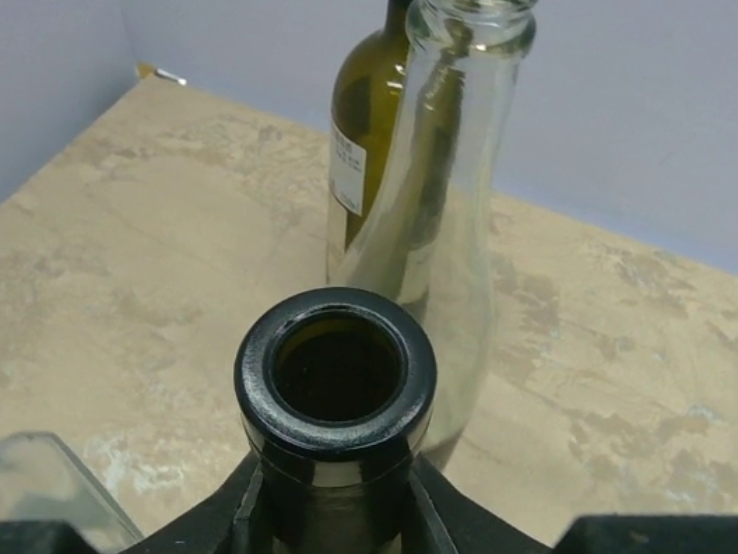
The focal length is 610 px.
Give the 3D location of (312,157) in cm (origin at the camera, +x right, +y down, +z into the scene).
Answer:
(-5.2, -10.7, 55.3)

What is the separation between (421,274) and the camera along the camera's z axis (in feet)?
0.69

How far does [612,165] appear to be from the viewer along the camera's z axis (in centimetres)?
49.1

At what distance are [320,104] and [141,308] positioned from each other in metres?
0.26

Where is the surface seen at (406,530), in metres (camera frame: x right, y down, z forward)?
(0.005, 0.036, 0.084)

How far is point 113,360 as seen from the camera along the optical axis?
410mm

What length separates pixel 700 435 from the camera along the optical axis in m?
0.41

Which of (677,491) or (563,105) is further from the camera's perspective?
(563,105)

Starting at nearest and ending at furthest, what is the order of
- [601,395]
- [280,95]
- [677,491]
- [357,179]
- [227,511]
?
[227,511], [357,179], [677,491], [601,395], [280,95]

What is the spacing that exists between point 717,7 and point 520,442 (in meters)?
0.30

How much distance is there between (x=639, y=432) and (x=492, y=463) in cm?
10.5

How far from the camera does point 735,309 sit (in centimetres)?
47.8

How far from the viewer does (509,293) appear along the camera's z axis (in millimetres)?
472

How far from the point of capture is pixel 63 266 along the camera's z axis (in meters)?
0.46

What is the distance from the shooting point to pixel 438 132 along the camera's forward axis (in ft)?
0.56

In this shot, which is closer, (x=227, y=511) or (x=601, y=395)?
(x=227, y=511)

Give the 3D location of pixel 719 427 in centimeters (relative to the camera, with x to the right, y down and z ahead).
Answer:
(23.7, 10.2, 41.3)

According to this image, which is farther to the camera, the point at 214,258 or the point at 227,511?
the point at 214,258

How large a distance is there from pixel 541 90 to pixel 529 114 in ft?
0.07

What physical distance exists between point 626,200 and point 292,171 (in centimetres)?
28.2

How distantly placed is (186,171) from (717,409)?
45.4 cm

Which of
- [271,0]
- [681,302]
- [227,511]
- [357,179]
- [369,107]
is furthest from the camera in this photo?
[271,0]

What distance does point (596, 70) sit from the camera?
446 mm
